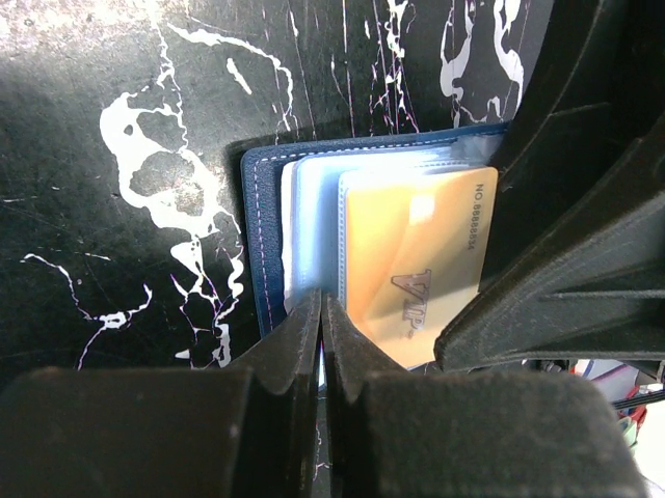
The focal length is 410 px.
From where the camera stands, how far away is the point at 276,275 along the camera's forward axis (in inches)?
5.50

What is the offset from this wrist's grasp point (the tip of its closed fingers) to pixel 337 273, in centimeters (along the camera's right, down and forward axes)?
(0.6, -1.1, -0.7)

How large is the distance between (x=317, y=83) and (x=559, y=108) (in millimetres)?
78

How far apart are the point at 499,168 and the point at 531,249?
0.035 meters

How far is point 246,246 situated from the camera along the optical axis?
0.439 feet

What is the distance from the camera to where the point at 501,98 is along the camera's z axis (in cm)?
19.7

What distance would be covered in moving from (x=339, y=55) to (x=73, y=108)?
8.2 centimetres

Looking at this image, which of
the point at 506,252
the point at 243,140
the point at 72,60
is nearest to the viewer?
the point at 72,60

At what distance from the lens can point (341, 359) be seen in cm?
8.4

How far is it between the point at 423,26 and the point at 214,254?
116 millimetres

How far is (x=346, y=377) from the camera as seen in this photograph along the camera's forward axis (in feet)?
0.239

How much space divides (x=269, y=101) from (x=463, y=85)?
98mm

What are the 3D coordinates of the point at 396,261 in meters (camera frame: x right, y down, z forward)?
(0.024, 0.003, 0.138)

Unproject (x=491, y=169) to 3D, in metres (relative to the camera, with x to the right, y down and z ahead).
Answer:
(0.055, -0.027, 0.133)

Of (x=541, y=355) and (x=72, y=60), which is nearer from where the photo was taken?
(x=72, y=60)

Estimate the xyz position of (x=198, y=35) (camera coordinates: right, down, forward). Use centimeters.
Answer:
(-3.3, -5.8, 10.7)

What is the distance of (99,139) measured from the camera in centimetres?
10.0

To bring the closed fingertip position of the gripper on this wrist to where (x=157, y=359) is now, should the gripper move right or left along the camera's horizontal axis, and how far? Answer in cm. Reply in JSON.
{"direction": "left", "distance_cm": 5.0}

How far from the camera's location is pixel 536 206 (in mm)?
145

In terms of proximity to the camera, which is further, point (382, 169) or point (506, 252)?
point (506, 252)

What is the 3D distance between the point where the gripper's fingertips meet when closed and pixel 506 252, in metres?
0.072

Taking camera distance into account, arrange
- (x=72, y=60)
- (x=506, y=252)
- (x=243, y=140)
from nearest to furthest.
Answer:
(x=72, y=60)
(x=243, y=140)
(x=506, y=252)

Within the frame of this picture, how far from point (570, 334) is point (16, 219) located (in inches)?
6.22

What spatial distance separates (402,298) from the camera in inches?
5.79

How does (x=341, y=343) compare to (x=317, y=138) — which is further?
(x=317, y=138)

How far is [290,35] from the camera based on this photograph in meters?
0.123

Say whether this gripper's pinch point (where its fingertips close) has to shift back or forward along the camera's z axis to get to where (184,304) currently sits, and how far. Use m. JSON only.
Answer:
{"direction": "back", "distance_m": 0.023}
